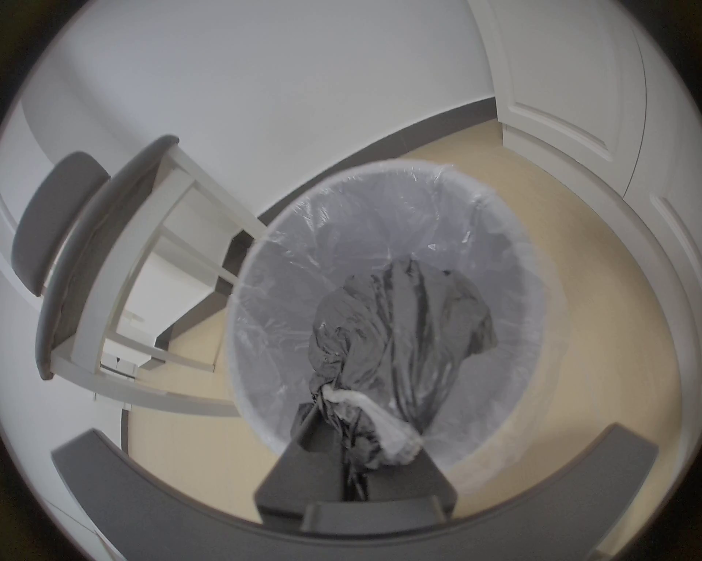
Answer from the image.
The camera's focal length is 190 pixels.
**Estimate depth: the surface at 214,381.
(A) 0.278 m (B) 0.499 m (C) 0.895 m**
B

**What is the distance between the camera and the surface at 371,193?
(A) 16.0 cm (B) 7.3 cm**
A

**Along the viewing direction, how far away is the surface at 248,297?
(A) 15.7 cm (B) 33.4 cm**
A

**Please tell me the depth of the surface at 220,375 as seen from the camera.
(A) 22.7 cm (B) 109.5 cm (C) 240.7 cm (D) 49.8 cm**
D

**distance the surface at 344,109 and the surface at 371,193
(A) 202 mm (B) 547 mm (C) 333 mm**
B

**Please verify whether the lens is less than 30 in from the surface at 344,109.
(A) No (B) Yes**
B

